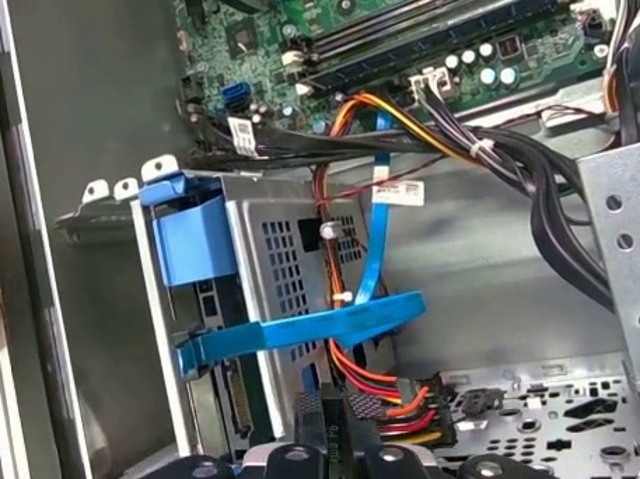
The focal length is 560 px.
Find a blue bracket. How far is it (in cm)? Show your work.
Position in the image: (360, 322)
Opposite edges: (178, 358), (425, 311)
Apparent size = √((425 - 178)² + (358 - 311)²) = 251 px
Physical size ≈ 8.0 cm
Distance from the camera = focal length · physical size / apparent size = 560 · 8.0 / 251 = 17.8 cm
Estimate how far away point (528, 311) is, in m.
0.30
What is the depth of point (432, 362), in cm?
32.9
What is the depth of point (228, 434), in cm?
20.5
